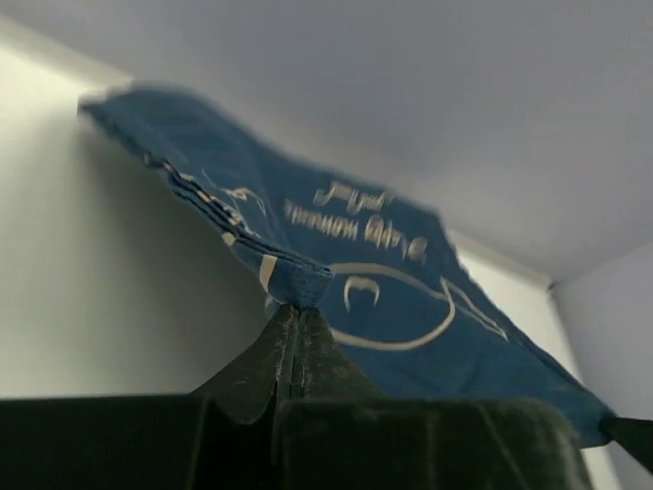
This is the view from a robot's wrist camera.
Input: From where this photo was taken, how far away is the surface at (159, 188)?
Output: The depth is 46.2cm.
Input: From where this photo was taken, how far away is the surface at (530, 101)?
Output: The depth is 53.7cm.
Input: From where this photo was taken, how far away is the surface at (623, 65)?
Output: The depth is 50.8cm.
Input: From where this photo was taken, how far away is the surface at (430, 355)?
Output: The depth is 27.8cm.
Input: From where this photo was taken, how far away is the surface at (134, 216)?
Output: The depth is 42.9cm.
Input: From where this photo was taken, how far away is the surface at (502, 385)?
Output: The depth is 30.3cm.
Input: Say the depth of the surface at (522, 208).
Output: Roughly 68.5cm from the viewpoint.
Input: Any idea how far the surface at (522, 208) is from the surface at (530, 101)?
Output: Best guess: 19.1cm.
